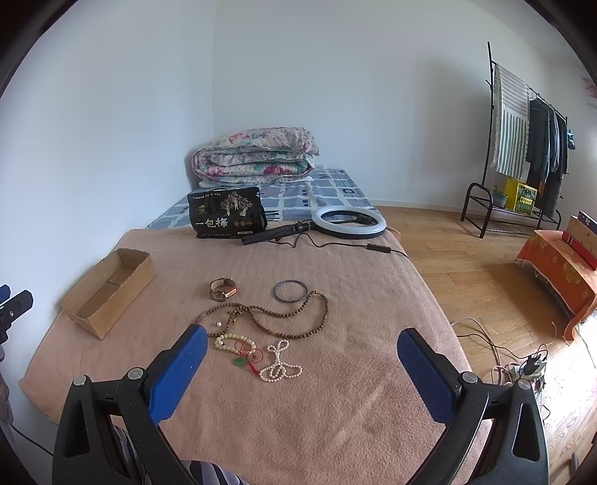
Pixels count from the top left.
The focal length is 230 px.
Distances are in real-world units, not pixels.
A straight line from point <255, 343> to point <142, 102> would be 109 centimeters long.
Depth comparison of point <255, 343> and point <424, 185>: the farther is point <424, 185>.
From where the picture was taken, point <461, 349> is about 33 centimeters away.
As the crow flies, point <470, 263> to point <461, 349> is 107 centimeters.
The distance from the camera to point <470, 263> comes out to 111 centimeters.
